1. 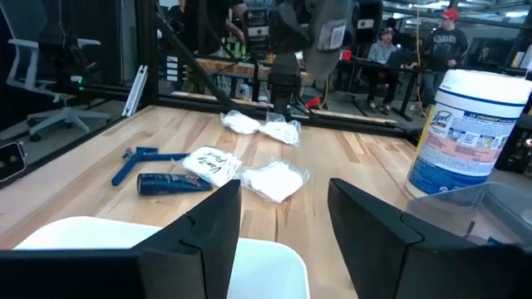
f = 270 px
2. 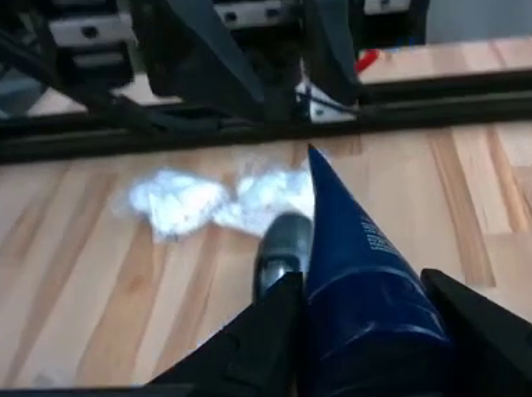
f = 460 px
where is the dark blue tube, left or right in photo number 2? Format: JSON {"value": "right"}
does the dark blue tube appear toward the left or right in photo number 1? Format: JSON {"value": "left"}
